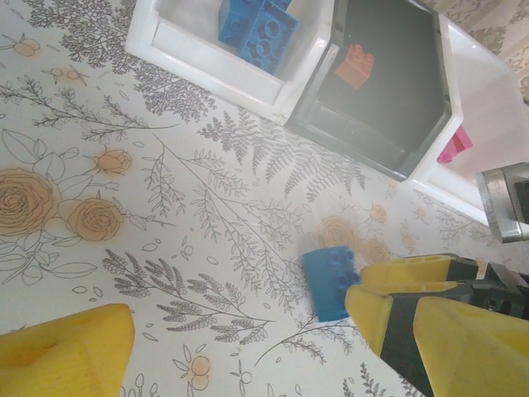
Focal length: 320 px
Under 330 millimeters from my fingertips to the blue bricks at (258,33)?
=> yep
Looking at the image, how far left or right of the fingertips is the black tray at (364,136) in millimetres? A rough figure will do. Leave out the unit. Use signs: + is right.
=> +76
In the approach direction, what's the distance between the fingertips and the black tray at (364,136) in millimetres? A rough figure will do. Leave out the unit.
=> 188
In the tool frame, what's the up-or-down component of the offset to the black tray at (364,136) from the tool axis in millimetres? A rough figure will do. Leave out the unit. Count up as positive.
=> +3
